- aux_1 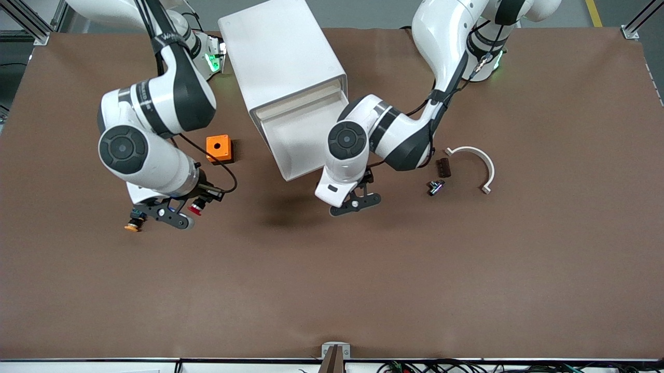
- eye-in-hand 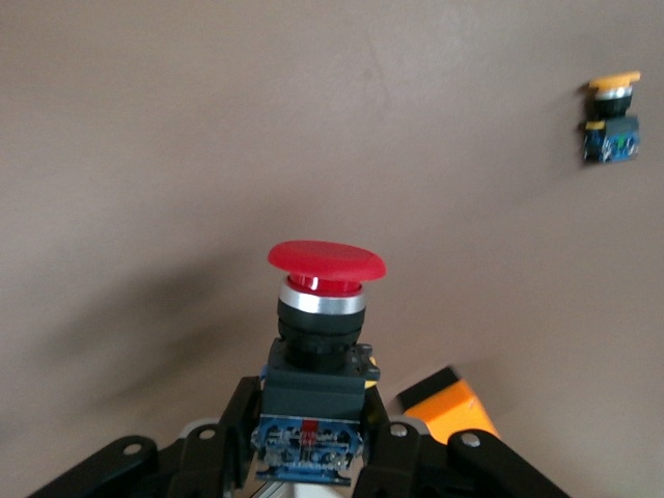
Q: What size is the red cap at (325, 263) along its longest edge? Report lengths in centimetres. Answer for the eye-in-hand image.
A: 3.5cm
